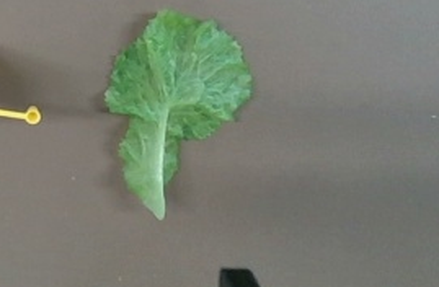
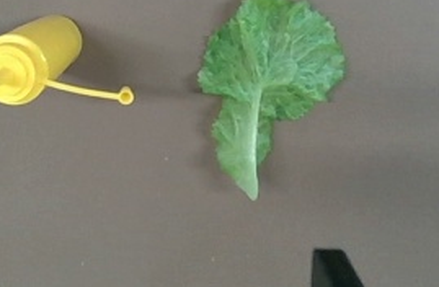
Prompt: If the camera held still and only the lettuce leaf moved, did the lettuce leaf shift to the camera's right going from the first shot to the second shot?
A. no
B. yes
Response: B

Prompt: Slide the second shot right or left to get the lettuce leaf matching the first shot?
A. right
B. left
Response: B

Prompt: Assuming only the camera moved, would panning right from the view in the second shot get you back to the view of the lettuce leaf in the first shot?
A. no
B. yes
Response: B

